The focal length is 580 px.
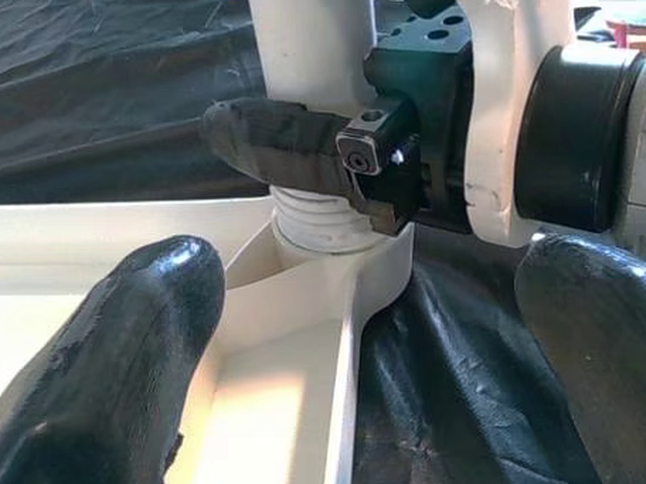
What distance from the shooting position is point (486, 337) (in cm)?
21.2

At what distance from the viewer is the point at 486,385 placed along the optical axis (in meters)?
0.199

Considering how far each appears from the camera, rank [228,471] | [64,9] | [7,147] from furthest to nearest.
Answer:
[64,9] > [7,147] > [228,471]

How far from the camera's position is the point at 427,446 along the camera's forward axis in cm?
18.6

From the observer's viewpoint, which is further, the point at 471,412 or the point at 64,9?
the point at 64,9

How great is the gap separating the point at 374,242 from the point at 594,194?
87mm

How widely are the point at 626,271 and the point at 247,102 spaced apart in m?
0.129

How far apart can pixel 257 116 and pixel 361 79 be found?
3.3 cm

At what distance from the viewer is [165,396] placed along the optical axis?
7.8cm

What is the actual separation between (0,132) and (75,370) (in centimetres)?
35.0

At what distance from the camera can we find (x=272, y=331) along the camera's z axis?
8.12 inches

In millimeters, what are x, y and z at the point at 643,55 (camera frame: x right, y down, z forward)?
(71, -41, 125)

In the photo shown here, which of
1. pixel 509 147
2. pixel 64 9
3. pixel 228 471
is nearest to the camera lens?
pixel 509 147

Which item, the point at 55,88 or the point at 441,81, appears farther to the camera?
the point at 55,88

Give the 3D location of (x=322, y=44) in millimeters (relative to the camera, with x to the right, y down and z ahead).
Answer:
(0, -56, 160)

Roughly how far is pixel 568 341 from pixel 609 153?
0.054 m

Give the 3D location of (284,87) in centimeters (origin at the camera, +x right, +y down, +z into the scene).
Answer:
(-1.2, -4.7, 17.2)

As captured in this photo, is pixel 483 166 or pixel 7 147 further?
pixel 7 147

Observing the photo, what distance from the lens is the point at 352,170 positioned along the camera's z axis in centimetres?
14.9

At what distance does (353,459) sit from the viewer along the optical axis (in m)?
0.186

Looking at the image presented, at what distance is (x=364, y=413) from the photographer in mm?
197

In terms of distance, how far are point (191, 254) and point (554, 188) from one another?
0.083 metres

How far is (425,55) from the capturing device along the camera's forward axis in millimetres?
142
